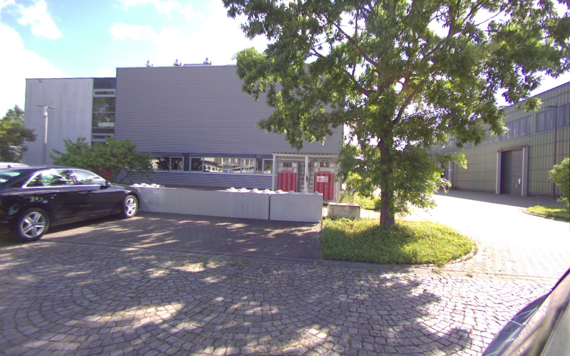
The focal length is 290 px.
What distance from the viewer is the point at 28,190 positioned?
5698mm

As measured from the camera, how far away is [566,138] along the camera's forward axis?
86.1ft

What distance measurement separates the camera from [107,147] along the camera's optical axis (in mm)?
15591

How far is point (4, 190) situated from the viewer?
17.4 feet

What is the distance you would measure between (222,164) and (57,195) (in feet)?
56.4

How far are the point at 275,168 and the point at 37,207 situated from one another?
30.0ft

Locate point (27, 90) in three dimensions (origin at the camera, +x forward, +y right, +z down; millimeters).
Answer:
(23439, -20215, -6399)

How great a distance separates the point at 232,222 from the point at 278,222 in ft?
4.39

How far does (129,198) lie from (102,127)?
61.6ft

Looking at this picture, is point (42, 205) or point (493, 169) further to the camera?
point (493, 169)

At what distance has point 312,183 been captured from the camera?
1325 centimetres

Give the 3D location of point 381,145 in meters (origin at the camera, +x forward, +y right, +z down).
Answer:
(7.70, 2.62, -0.72)

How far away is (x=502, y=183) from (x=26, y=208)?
43418 millimetres

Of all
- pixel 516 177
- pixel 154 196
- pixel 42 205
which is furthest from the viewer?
pixel 516 177

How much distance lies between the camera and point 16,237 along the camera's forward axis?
5.52 meters

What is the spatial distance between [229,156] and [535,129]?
3132 centimetres

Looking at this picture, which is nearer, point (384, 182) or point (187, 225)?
point (384, 182)

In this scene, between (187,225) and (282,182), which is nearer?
(187,225)

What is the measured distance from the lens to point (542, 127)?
29208 millimetres

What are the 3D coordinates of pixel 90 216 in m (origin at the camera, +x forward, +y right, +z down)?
(7.20, -4.67, 0.99)

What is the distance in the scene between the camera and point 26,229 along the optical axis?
18.2 ft

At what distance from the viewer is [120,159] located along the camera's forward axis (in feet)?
55.2

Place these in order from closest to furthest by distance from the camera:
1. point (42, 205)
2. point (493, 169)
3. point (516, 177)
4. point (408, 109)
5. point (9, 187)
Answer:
point (9, 187) → point (42, 205) → point (408, 109) → point (516, 177) → point (493, 169)
